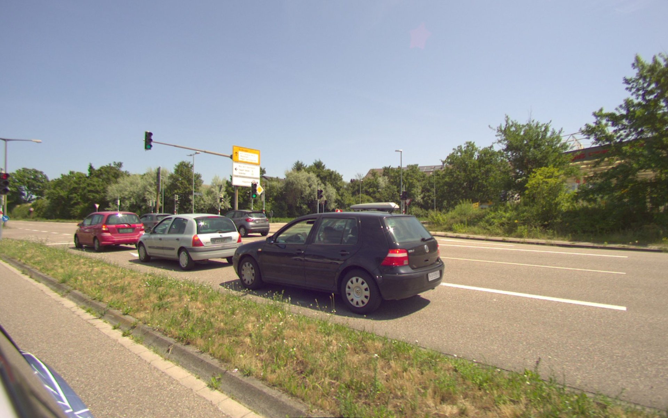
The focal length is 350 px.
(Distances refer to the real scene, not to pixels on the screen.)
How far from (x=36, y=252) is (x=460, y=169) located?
36675 millimetres

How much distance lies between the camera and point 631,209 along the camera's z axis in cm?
1793

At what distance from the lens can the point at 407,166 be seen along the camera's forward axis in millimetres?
78318

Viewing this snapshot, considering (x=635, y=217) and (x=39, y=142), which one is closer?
(x=635, y=217)

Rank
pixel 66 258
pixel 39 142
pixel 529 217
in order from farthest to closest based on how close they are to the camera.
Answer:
pixel 39 142, pixel 529 217, pixel 66 258

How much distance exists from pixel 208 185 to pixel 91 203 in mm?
21279

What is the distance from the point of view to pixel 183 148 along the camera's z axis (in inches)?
974

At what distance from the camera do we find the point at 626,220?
17521 mm

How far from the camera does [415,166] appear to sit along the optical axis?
7715cm

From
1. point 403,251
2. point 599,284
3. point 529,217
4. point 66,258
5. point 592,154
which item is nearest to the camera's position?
point 403,251

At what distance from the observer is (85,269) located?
25.5ft

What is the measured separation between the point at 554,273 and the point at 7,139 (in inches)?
1860

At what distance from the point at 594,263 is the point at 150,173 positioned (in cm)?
6159

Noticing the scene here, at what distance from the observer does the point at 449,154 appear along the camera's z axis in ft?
132

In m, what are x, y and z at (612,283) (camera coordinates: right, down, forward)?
(5.49, 1.42, 6.72)

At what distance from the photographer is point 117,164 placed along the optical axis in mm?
63944

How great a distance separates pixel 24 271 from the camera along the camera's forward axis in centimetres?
837

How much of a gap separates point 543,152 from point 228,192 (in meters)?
47.4

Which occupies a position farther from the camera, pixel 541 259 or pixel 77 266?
pixel 541 259

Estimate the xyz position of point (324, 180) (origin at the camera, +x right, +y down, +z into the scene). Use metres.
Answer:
(-0.91, -4.88, 64.97)

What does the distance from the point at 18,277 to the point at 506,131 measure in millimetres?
26384

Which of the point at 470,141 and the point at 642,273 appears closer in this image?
the point at 642,273

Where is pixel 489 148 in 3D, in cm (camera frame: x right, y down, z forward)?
(1835, -663, 3964)
